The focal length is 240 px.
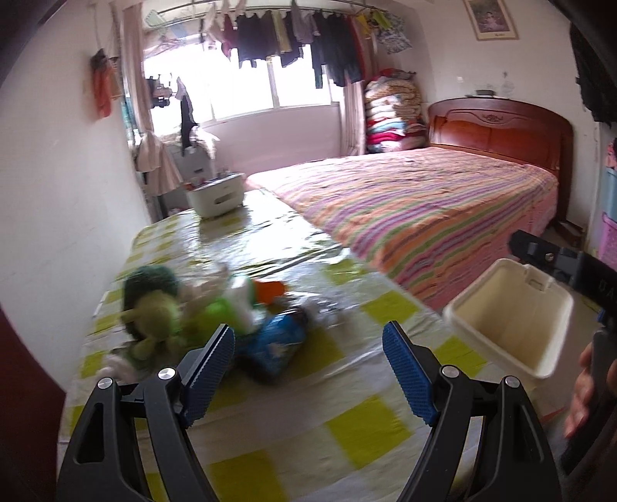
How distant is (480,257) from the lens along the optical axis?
0.573 m

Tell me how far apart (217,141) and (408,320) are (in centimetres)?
256.2

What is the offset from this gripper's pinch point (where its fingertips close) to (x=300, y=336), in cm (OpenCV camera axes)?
(-0.8, 4.0, 10.2)

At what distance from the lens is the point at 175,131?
1591 mm

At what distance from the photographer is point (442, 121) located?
6.218ft

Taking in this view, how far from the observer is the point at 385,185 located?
757mm

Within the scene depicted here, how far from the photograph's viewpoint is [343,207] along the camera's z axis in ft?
2.029

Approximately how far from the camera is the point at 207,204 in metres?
0.710

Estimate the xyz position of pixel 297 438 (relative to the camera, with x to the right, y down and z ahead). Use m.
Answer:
(-0.009, 0.146, 0.157)

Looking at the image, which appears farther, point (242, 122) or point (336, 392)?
point (242, 122)

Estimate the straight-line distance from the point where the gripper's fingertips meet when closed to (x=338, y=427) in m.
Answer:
0.110

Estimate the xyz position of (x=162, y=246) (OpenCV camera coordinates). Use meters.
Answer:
(-0.430, -0.046, 0.606)

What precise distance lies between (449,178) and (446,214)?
0.476 metres

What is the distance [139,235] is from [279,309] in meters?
0.821

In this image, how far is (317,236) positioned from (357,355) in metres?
0.306

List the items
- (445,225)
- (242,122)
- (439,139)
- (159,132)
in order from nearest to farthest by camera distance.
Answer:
(445,225)
(159,132)
(439,139)
(242,122)

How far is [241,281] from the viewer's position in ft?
0.771

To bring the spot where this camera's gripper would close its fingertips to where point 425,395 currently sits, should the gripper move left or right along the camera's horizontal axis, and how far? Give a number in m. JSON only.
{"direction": "right", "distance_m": 0.041}

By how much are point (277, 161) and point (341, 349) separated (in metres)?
2.749

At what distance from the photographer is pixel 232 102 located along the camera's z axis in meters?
2.125

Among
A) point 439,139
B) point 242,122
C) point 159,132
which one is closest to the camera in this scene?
point 159,132

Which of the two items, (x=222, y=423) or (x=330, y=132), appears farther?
(x=330, y=132)

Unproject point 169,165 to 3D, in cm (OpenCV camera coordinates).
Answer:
(-104.8, -73.4, 146.3)

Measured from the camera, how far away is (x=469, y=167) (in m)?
1.068

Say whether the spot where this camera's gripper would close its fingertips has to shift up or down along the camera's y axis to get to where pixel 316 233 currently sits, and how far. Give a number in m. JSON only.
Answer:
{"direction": "up", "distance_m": 0.097}

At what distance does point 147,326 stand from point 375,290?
295mm

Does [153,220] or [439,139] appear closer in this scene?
[153,220]
